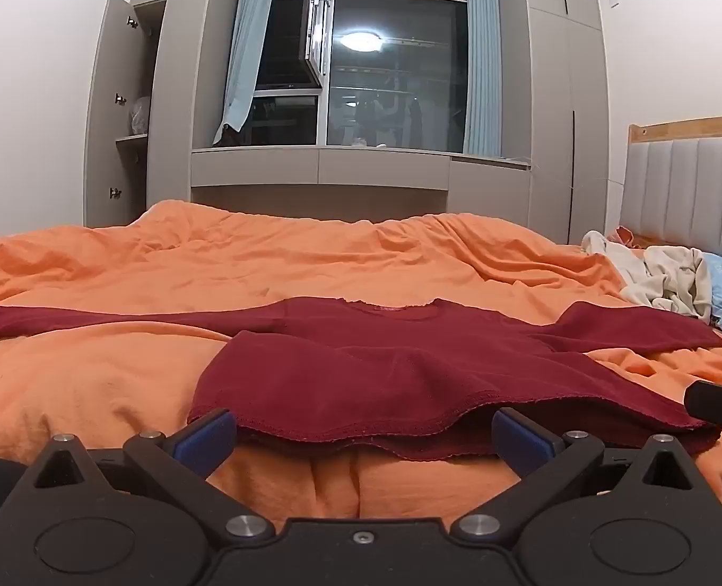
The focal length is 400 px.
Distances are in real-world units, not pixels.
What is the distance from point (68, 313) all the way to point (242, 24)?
247.8 cm

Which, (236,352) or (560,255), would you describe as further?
(560,255)

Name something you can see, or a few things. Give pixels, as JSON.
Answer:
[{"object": "padded headboard", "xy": [704, 200]}]

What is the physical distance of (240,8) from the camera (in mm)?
2080

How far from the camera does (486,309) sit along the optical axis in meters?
0.69

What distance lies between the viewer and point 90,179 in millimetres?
1703

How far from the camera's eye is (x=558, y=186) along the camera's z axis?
2.01 metres

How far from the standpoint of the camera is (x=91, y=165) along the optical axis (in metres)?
1.69

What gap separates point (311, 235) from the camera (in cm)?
123.7

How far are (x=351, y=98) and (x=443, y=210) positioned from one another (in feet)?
4.13

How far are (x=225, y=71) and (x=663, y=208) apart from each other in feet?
8.25

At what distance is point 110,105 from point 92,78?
0.735ft

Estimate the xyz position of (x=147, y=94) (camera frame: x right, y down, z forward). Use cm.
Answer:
(-136.4, -129.9, 205.6)

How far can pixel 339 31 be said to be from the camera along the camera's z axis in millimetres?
2507

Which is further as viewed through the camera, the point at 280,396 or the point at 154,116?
the point at 154,116

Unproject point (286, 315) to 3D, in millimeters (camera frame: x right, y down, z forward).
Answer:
(-118, 36, 627)

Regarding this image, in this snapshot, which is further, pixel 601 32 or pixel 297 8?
pixel 297 8

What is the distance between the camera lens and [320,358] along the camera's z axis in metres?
0.29
